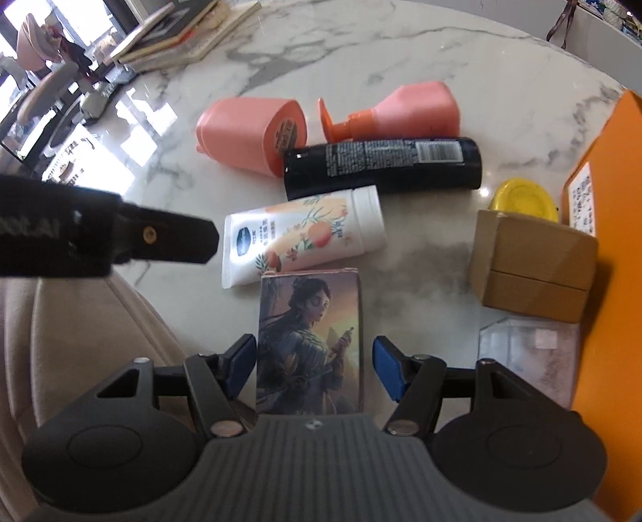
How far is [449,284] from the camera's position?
176 millimetres

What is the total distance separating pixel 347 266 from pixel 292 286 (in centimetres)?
5.9

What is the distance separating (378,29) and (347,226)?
1.054ft

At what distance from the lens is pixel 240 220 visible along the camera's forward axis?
0.211 meters

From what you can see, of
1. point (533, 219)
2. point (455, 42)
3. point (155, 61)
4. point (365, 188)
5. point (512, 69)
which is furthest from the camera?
point (155, 61)

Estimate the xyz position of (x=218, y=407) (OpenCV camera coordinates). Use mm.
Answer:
(-23, 32, 63)

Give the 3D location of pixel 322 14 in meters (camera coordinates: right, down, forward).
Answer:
(0.010, -0.396, 0.338)

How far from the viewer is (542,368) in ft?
0.360

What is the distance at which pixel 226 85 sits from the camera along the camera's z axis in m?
0.300

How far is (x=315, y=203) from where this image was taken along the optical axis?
0.186 m

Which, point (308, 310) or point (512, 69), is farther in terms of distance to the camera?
point (512, 69)

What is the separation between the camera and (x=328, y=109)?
0.248 meters

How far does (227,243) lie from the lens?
0.692ft

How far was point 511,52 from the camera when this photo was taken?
24.7 centimetres

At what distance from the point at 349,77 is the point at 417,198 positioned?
0.165 metres

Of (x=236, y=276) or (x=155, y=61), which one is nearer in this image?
(x=236, y=276)

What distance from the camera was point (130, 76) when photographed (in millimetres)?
381

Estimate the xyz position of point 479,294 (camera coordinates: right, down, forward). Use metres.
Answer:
(0.078, 0.011, 0.129)

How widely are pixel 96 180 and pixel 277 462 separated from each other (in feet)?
1.320

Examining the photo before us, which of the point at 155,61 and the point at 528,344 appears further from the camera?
the point at 155,61

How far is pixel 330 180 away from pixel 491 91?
212mm

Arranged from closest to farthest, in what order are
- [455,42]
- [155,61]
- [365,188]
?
1. [365,188]
2. [455,42]
3. [155,61]

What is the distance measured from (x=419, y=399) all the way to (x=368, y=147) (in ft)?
0.534
